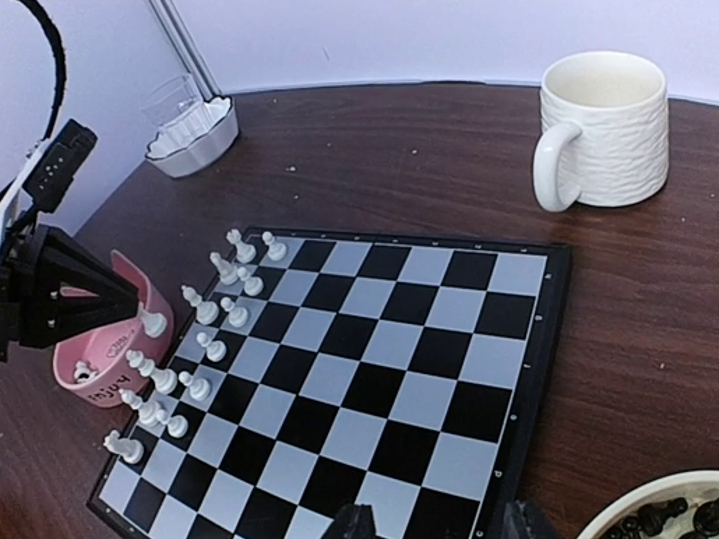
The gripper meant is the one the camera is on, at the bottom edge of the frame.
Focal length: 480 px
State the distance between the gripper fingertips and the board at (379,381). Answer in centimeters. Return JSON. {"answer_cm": 18.2}
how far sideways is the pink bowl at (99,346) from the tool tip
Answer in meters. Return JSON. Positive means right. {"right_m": -0.319}
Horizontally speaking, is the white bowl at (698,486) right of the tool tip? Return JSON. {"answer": true}
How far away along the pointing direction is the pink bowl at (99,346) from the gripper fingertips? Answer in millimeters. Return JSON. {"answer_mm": 249}
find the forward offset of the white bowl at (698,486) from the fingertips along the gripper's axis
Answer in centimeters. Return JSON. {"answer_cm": 5.9}
